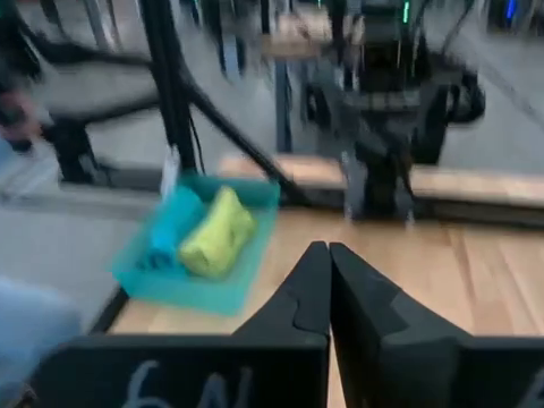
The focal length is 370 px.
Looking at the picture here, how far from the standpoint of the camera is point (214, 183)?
68.8 cm

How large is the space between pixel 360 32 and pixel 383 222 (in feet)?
1.136

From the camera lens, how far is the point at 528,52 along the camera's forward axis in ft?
13.340

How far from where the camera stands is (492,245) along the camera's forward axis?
599mm

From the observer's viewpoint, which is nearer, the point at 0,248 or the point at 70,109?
the point at 70,109

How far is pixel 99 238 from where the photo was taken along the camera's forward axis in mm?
1764

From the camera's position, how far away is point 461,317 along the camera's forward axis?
486 mm

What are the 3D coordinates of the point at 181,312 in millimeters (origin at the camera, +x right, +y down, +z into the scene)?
(-126, 152, 521)

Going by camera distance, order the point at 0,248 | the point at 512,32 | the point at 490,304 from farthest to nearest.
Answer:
the point at 512,32, the point at 0,248, the point at 490,304

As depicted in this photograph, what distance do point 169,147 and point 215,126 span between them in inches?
4.39

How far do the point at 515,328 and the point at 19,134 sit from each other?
0.831m

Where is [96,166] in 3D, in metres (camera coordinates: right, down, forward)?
(-0.363, -0.079, 0.783)

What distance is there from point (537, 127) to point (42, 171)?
11.259 ft

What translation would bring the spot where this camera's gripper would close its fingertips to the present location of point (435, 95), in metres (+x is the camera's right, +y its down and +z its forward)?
(0.170, -0.143, 0.299)

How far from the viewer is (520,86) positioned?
10.852 feet

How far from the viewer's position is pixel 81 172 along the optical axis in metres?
0.770

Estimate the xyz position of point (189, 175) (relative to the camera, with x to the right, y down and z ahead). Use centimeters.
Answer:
(-15.2, -5.4, 69.6)

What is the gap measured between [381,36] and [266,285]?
1.210 ft

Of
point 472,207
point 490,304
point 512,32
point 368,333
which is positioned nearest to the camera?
point 368,333

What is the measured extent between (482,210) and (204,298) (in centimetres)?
52.2

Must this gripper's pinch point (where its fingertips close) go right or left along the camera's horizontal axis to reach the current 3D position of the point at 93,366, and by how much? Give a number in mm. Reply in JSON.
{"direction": "left", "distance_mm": 34}

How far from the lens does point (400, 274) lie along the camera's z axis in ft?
1.820

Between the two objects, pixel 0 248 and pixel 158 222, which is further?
pixel 0 248

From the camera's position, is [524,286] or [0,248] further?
[0,248]

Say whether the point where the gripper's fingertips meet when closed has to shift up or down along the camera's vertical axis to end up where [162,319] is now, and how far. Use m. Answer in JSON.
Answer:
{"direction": "down", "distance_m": 0.139}

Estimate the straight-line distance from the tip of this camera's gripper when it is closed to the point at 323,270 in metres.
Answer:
0.024

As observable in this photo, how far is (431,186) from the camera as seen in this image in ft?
2.397
